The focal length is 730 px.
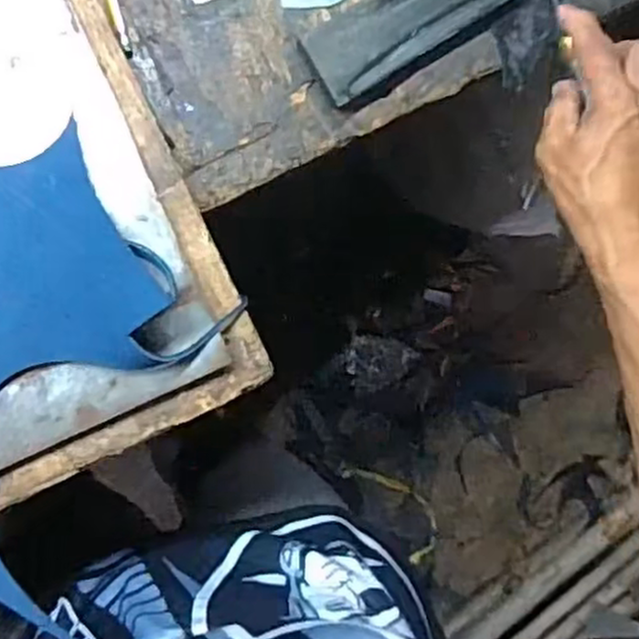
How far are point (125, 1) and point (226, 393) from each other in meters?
0.261

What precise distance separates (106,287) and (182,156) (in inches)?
4.20

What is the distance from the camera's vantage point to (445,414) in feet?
4.747

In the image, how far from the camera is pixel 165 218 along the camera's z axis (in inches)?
16.84

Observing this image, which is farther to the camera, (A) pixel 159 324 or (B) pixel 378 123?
(B) pixel 378 123

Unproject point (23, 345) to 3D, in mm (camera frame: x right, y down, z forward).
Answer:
(-176, 14, 418)

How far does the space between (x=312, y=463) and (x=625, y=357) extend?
0.978 m

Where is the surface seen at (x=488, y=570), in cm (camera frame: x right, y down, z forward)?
(31.8, 48.0, 151.4)

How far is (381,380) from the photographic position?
1385 millimetres

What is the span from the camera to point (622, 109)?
1.436ft

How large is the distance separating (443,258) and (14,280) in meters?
1.066

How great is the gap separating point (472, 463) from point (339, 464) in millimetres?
275

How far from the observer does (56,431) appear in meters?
0.419

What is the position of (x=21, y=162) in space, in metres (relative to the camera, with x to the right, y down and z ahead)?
(-0.179, -0.095, 0.416)

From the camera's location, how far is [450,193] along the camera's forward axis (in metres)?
1.370

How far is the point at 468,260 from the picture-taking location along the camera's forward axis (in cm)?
140.7

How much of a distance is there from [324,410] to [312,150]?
928 mm

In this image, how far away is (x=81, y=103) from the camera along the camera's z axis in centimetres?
41.7

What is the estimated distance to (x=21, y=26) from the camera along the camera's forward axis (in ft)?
1.359
